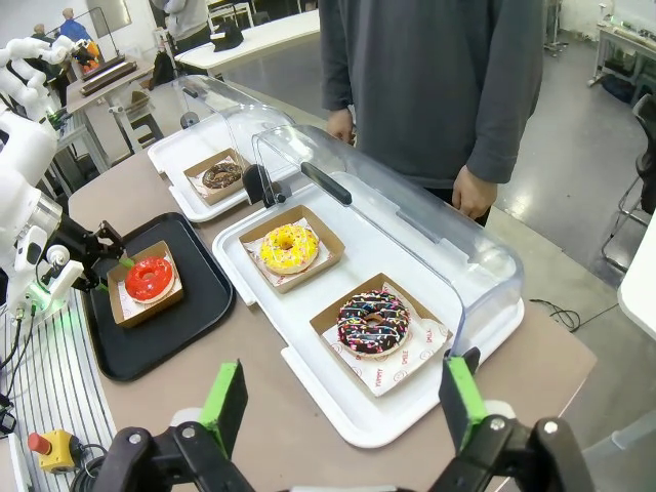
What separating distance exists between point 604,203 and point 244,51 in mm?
2114

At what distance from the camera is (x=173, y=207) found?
2.534ft

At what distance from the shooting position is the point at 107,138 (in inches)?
122.02

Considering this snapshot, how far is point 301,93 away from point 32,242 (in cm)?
290.9

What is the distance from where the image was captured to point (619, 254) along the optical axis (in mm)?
1431

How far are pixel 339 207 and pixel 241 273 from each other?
0.709 feet

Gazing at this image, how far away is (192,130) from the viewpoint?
0.987 meters

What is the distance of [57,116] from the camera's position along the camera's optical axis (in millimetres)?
1928

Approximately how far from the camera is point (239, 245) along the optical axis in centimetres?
64.0

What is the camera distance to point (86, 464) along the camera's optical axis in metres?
0.507

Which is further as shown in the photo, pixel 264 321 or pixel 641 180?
pixel 641 180

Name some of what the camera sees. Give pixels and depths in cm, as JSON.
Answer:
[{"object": "donut", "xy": [148, 277], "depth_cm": 59.3}]

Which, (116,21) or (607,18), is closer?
(607,18)

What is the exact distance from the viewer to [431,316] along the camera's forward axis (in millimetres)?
469

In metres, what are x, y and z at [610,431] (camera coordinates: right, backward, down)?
(1.017, -0.945, 0.642)

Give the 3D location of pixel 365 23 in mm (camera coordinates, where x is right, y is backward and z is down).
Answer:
(63, -548, -394)

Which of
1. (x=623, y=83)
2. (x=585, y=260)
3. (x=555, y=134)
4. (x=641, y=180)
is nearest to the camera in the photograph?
(x=585, y=260)

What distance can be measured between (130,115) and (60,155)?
0.681 m
